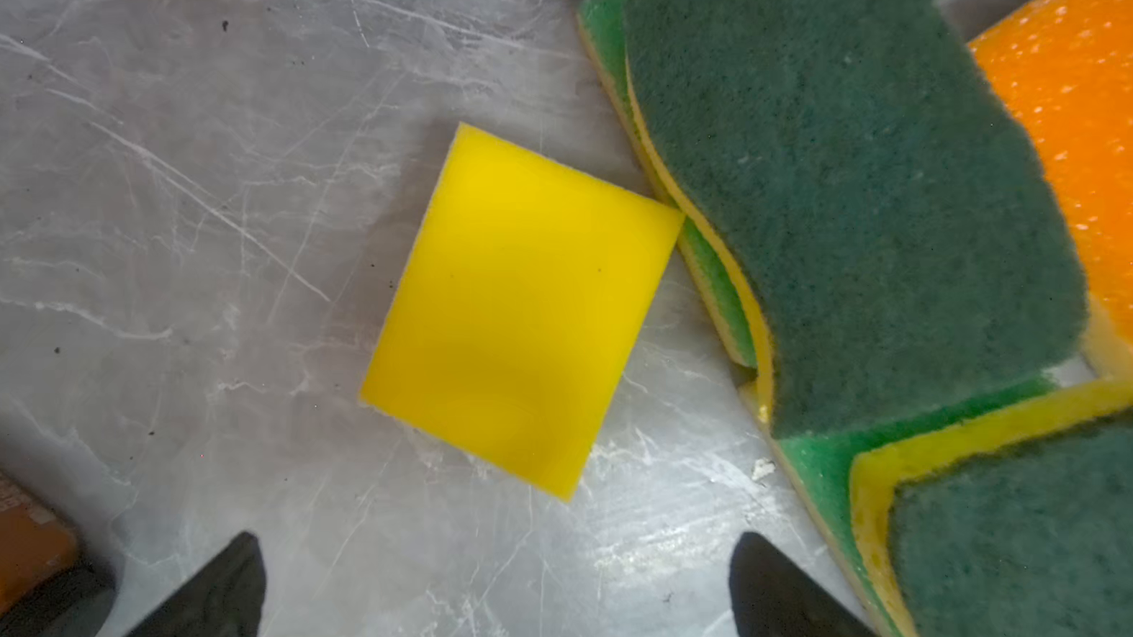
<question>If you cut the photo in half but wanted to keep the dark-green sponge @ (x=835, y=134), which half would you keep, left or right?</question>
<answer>right</answer>
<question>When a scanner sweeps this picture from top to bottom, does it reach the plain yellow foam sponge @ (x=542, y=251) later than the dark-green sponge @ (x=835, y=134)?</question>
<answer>yes</answer>
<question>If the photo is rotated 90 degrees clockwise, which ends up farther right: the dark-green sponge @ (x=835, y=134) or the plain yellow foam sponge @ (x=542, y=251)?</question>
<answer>the dark-green sponge</answer>
